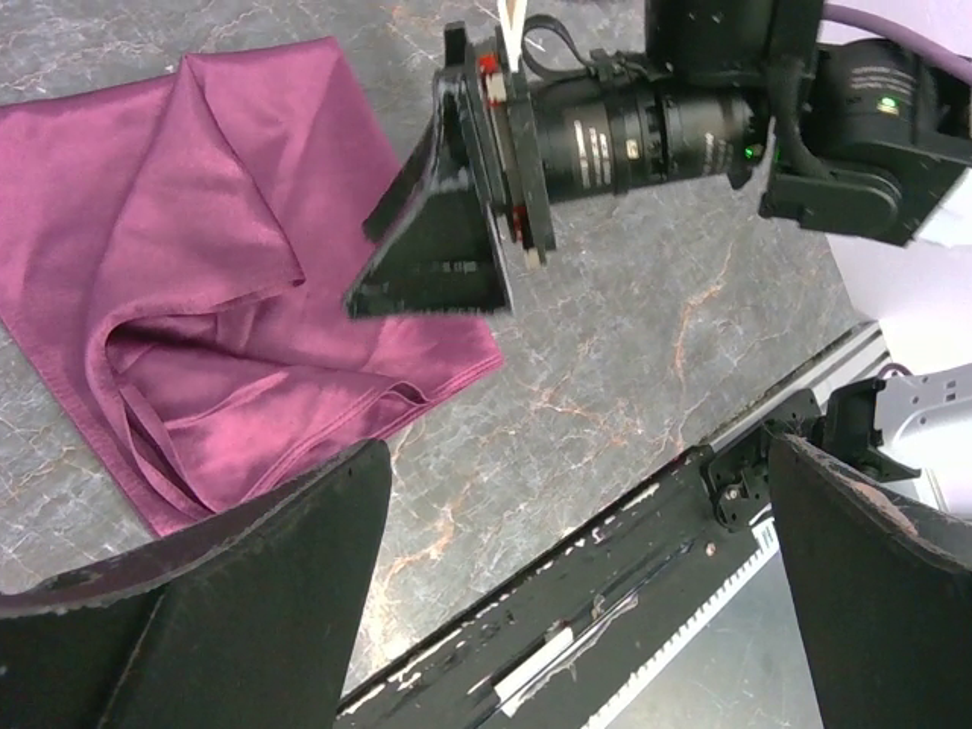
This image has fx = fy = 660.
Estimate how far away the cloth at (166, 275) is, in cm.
37.8
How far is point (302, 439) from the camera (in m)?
0.383
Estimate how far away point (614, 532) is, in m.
0.516
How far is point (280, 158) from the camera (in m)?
0.404
